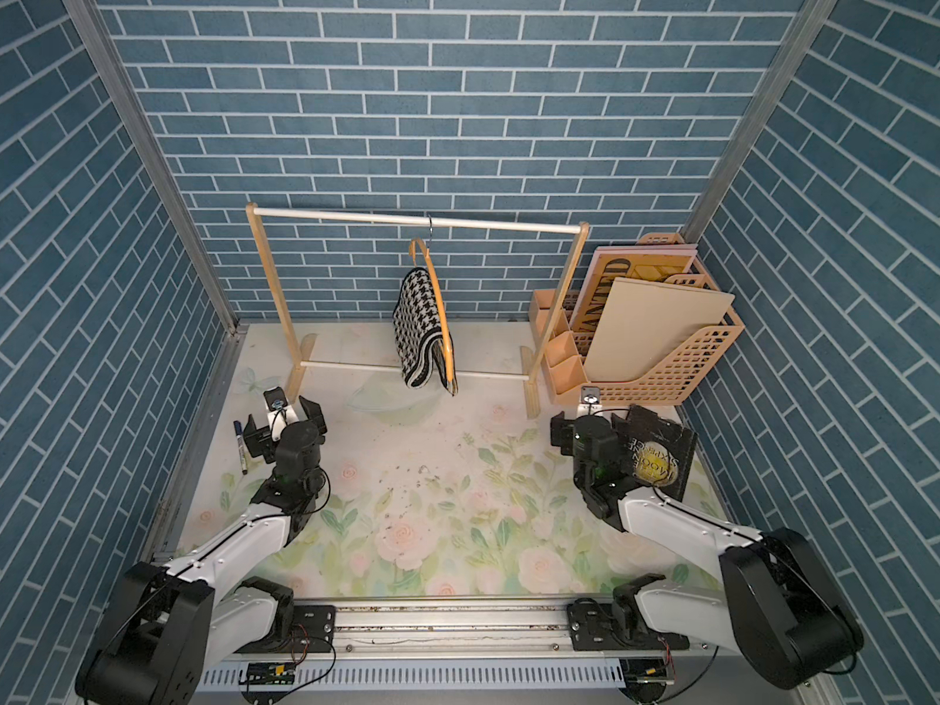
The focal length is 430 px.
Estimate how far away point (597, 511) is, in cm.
66.2
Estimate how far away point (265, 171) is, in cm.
93.3
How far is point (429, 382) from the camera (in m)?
0.92
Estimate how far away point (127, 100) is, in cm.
80.0
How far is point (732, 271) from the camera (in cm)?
93.0
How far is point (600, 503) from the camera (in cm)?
65.9
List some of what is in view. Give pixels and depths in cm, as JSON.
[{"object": "beige board in organizer", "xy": [645, 317], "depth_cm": 92.8}, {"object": "pink book in organizer", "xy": [608, 264], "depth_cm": 97.3}]
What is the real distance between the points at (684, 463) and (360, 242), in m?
0.90
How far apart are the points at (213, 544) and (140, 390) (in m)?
0.51
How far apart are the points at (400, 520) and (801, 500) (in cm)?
72.2
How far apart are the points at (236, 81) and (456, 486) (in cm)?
89.9
